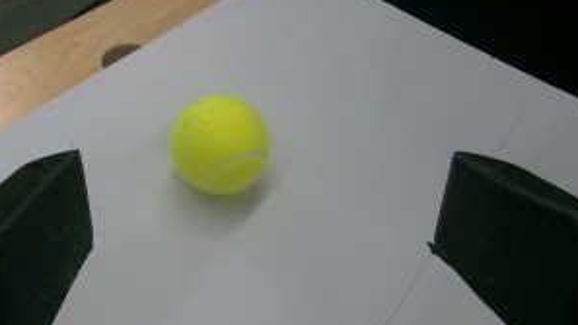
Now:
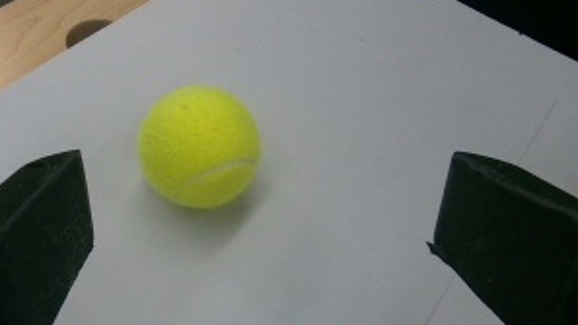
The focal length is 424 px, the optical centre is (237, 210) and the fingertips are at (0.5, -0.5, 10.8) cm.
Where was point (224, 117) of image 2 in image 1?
[242, 119]
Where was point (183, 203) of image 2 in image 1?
[206, 189]
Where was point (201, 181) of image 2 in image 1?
[222, 170]
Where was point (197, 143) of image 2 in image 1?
[220, 138]
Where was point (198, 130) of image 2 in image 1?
[221, 128]
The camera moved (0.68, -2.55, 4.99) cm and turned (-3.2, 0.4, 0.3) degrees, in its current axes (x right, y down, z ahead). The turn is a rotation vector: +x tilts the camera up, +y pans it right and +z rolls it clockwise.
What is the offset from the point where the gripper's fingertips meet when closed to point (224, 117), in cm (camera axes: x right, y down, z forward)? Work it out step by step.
Same point in image 1: (242, 119)
Lens distortion: small
Corrected for the turn = (242, 119) rotated by (3.2, -0.4, -0.3) degrees = (239, 94)
Disparity in y = 94 - 117 = -23 px
Pixels from centre = 94 - 210 = -116 px
Depth = (focal length * move down - pixels from centre * move ahead) / disparity = (424 * (-2.55) - (-116) * 4.99) / (-23) = (-1081.2 - (-578.84)) / (-23) = -502.36 / (-23) = 21.8 cm
Right of the camera = (x - centre x) * depth / focal length = (224 - 237) * 21.8 / 424 = -0.7 cm
Down from the camera = (y - centre y) * depth / focal length = (117 - 210) * 21.8 / 424 = -4.8 cm
From the fingertips = (right, down, depth) - fingertips = (-0.7, -4.8, 21.8) - (0.5, -0.5, 10.8) = (-1.2, -4.3, 11.0) cm
Between the fingers? no
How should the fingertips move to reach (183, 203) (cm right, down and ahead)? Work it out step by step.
Same point in image 1: (206, 189)
Lens distortion: small
Corrected for the turn = (206, 189) rotated by (3.2, -0.4, -0.3) degrees = (203, 165)
Disparity in y = 165 - 203 = -38 px
Pixels from centre = 165 - 210 = -45 px
Depth = (focal length * move down - pixels from centre * move ahead) / disparity = (424 * (-2.55) - (-45) * 4.99) / (-38) = (-1081.2 - (-224.55)) / (-38) = -856.65 / (-38) = 22.5 cm
Right of the camera = (x - centre x) * depth / focal length = (183 - 237) * 22.5 / 424 = -2.9 cm
Down from the camera = (y - centre y) * depth / focal length = (203 - 210) * 22.5 / 424 = -0.4 cm
From the fingertips = (right, down, depth) - fingertips = (-2.9, -0.4, 22.5) - (0.5, -0.5, 10.8) = (-3.4, 0.1, 11.7) cm
Between the fingers? no
